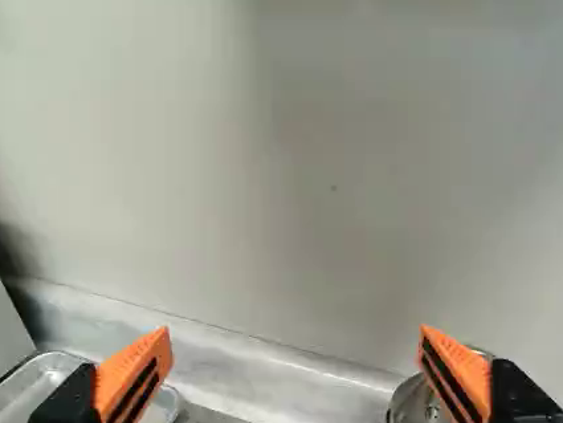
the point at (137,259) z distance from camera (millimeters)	394
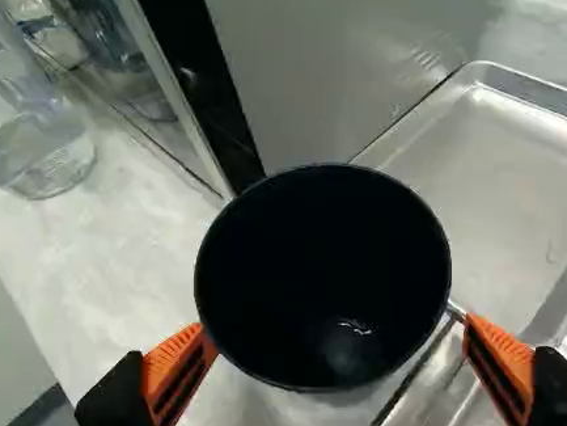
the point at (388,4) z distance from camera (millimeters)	243
